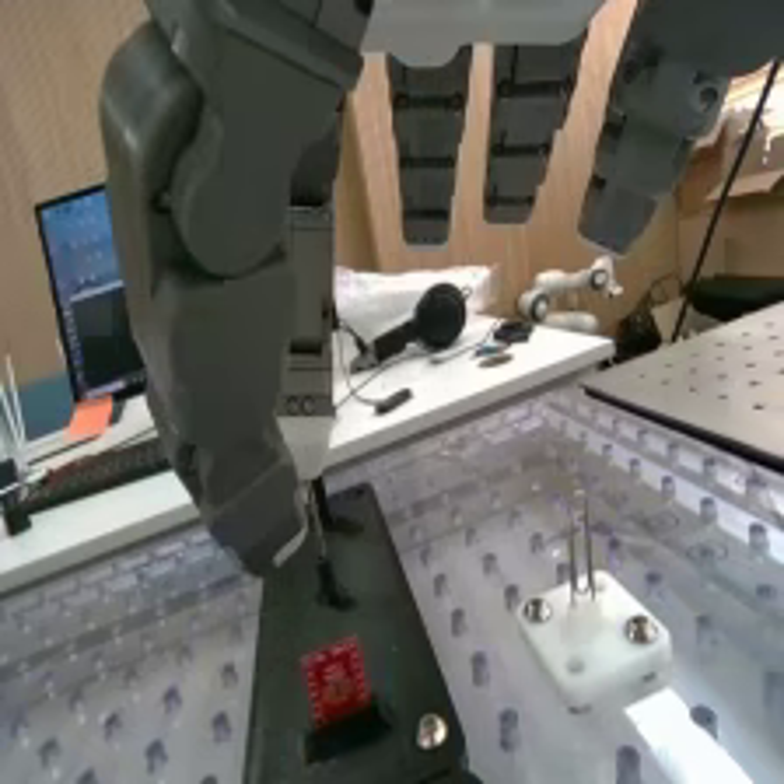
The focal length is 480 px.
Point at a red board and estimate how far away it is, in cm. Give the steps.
Pixel: (337, 680)
Opposite edges: (310, 687), (365, 676)
Apparent span = sqrt((365 - 310)**2 + (687 - 676)**2) = 56 px
Actual span ~ 1.8 cm
Depth = focal length * actual span / apparent span = 480 * 1.8 / 56 = 15.4 cm
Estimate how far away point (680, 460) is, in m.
0.257
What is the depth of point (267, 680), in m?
0.186
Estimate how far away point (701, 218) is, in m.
2.851
